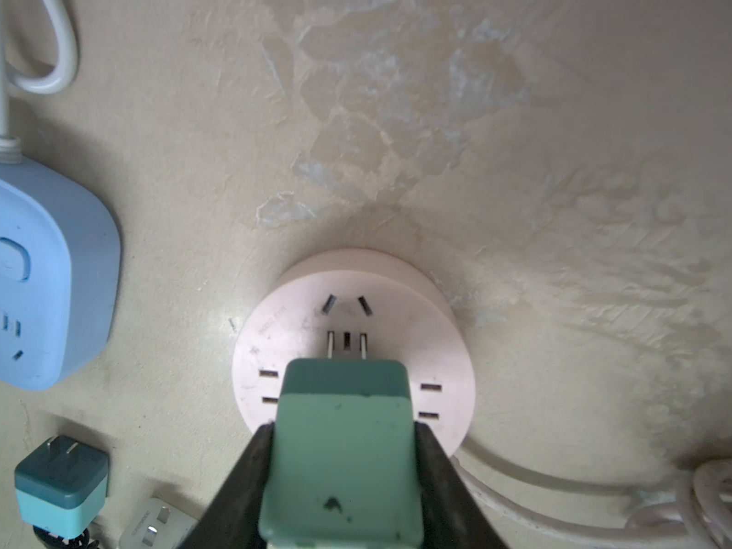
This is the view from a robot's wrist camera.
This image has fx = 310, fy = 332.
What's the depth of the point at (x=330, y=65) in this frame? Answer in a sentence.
From where the picture was taken, the point at (x=330, y=65) is about 0.117 metres away.
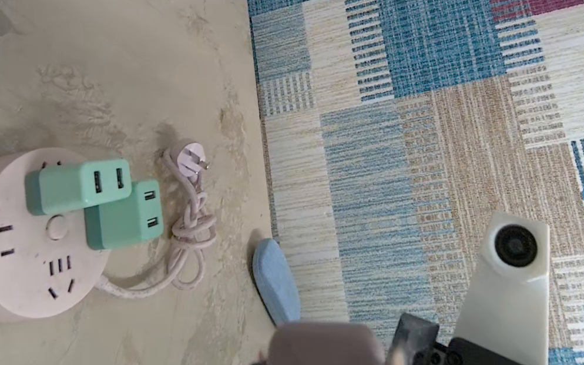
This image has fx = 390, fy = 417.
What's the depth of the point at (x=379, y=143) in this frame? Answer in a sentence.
From where the picture was taken, the point at (x=379, y=143) is about 0.683 metres away.
